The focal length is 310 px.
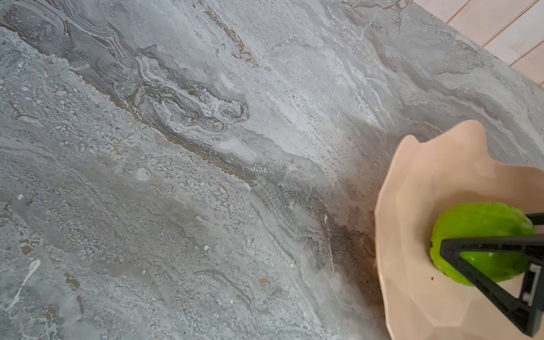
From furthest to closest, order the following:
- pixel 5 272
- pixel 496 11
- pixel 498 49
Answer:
pixel 498 49, pixel 496 11, pixel 5 272

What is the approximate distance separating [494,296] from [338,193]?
0.140 meters

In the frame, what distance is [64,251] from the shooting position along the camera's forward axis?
0.628ft

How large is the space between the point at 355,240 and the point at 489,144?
0.866 feet

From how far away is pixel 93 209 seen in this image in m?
0.207

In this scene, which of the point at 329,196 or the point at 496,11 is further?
the point at 496,11

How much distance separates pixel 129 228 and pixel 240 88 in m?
0.154

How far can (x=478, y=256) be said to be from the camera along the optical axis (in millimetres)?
253

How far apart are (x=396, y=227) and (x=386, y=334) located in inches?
3.43

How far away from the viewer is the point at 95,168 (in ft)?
0.716

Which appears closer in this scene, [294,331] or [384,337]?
[294,331]

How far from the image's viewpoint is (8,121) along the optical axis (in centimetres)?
20.7

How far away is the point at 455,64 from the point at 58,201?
497mm

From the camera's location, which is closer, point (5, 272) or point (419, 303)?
point (5, 272)

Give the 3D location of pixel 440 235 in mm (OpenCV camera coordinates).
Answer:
(152, 58, 284)

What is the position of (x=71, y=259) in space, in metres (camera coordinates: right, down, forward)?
(-0.131, 0.055, 0.191)

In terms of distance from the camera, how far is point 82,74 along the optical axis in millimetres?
240

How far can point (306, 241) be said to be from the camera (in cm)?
26.2

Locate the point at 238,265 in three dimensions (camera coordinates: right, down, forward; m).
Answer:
(-0.027, 0.070, 0.232)

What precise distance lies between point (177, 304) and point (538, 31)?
24.54 inches

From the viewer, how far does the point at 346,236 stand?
279 millimetres

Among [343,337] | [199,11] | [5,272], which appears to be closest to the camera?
[5,272]

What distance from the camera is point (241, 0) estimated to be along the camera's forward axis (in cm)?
33.6
